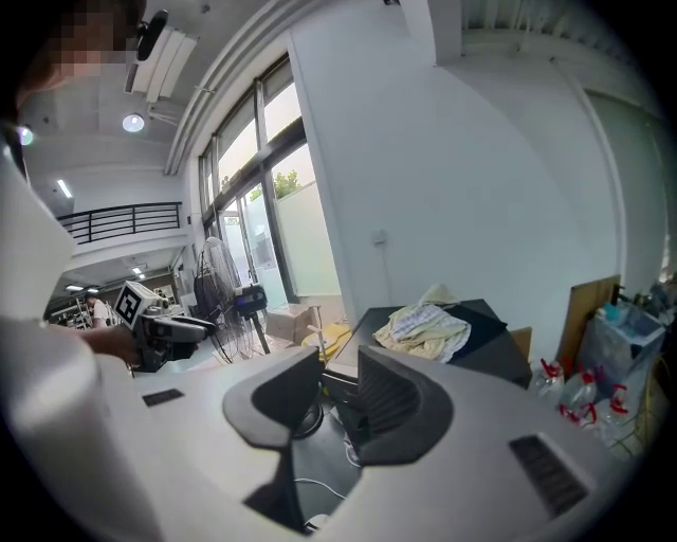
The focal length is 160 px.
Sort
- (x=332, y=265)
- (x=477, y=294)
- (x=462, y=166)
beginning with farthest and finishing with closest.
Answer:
(x=332, y=265) > (x=477, y=294) > (x=462, y=166)

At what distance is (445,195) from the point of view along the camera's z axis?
77.8 cm

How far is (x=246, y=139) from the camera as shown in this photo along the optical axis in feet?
6.367

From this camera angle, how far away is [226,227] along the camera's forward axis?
2.681 metres

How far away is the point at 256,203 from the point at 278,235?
68.1cm

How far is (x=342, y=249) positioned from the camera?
3.914 feet

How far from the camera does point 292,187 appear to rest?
1.729 metres

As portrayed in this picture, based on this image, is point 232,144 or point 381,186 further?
point 232,144

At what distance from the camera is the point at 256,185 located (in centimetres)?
199.7

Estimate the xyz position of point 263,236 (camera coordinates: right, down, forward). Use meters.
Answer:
(-1.035, -0.440, 2.080)

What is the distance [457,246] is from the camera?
0.806 m

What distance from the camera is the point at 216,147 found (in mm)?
2437

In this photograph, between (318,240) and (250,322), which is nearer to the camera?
(250,322)

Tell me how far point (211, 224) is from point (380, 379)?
4.200 m

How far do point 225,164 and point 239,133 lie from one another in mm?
647

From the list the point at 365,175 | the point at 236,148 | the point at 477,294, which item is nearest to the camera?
the point at 477,294

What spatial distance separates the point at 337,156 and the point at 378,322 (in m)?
1.157

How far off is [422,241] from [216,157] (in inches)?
161.86

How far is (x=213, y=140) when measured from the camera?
237.5 centimetres

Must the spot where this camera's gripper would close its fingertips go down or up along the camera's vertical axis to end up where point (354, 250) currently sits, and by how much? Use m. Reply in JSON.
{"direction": "up", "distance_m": 0.183}

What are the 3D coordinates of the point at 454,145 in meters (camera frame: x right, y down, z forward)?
(0.688, -0.727, 0.675)

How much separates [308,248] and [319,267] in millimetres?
256

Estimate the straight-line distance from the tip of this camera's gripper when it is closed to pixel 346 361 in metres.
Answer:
0.467

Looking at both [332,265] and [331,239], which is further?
[332,265]

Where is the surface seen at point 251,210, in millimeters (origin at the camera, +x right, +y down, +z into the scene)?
(-1313, -877, 2153)

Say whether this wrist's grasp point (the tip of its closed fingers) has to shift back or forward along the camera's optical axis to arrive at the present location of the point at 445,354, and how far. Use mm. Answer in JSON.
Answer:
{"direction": "forward", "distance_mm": 267}

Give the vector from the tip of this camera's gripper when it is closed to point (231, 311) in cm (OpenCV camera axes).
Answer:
(-60.3, 19.6, 68.5)
